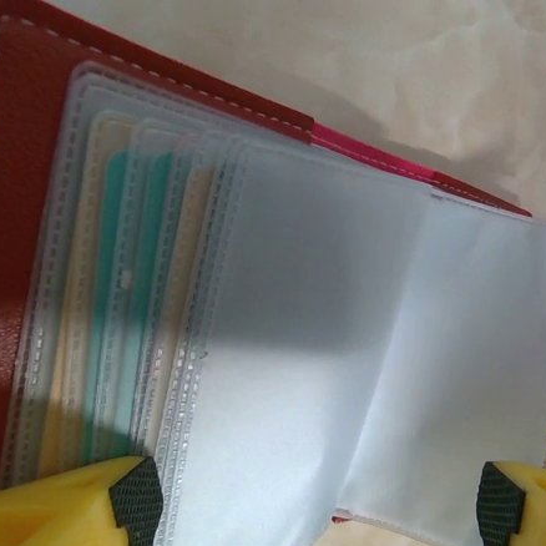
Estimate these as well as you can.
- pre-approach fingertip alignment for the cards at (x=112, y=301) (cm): left: 3.4; up: 3.7
